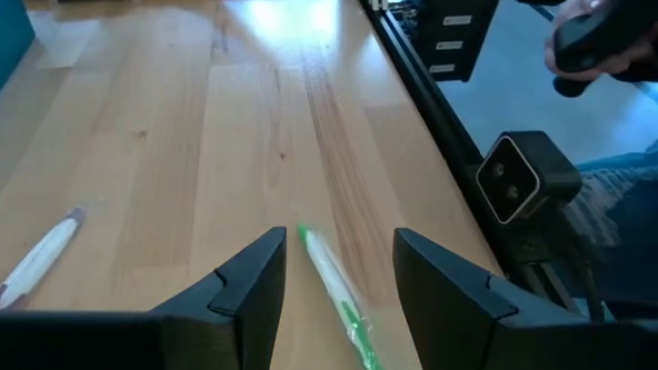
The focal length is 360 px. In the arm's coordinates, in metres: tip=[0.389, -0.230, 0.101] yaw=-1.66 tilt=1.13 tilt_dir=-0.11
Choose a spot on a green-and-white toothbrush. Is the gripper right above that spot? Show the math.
Green-and-white toothbrush: at (334, 288)
Going straight down, the gripper lands at: (320, 359)
Gap right in the picture ≈ 0.008 m
Gap up in the picture ≈ 0.035 m
Picture right, in the arm's axes = (cos(yaw), sin(yaw)) = (cos(-1.66), sin(-1.66)) = (-0.089, -0.996)
Picture up, in the arm's axes = (-sin(yaw), cos(yaw)) = (0.996, -0.089)
Move = gap right × picture right + gap up × picture up = 0.008 × (-0.089, -0.996) + 0.035 × (0.996, -0.089) = (0.034, -0.011) m
Target = tip + move = (0.389, -0.230) + (0.034, -0.011) = (0.423, -0.241) m
Distance to move = √(0.034² + (-0.011)²) = 0.036 m
Lined up (within 0.02 m)? 0.036 ≥ 0.02, so no
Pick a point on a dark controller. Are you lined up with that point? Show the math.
Dark controller: at (586, 38)
Going straight down, the gripper lands at: (320, 359)
Gap right in the picture ≈ 0.174 m
Gap up in the picture ≈ 0.165 m
Picture right, in the arm's axes = (cos(yaw), sin(yaw)) = (cos(-1.66), sin(-1.66)) = (-0.089, -0.996)
Picture up, in the arm's axes = (-sin(yaw), cos(yaw)) = (0.996, -0.089)
Move = gap right × picture right + gap up × picture up = 0.174 × (-0.089, -0.996) + 0.165 × (0.996, -0.089) = (0.149, -0.188) m
Target = tip + move = (0.389, -0.230) + (0.149, -0.188) = (0.538, -0.418) m
Distance to move = √(0.149² + (-0.188)²) = 0.240 m
Lined up (within 0.02 m)? 0.240 ≥ 0.02, so no
